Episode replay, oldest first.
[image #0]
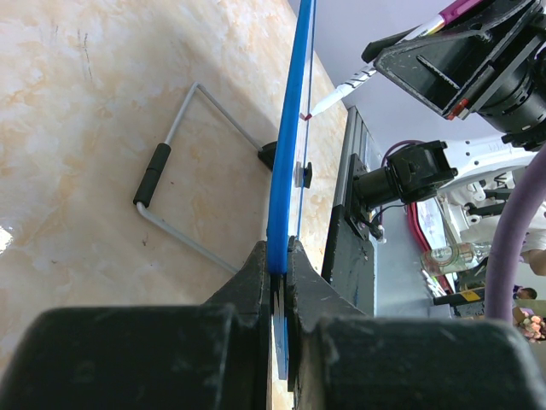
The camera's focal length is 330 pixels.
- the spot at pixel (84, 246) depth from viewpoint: 18.1 centimeters
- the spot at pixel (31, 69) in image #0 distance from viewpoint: 18.7 centimeters
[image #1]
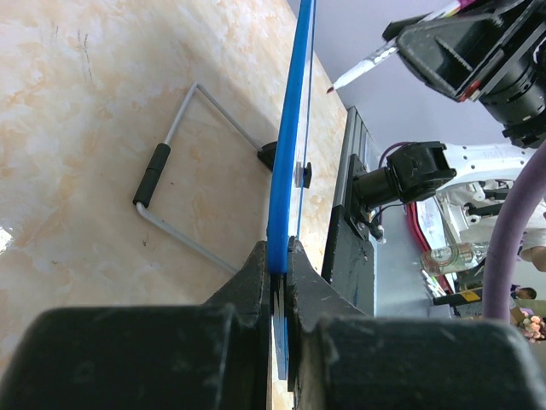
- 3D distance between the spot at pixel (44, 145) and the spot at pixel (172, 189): 8.6 centimeters
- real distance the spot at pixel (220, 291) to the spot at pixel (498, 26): 31.9 centimeters
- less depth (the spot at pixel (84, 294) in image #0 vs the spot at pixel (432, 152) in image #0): The spot at pixel (84, 294) in image #0
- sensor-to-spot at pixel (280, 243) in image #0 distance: 10.0 centimeters
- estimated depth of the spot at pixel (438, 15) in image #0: 25.5 centimeters
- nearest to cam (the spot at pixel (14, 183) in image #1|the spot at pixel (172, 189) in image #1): The spot at pixel (14, 183) in image #1
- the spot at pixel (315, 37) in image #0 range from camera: 73.5 centimeters
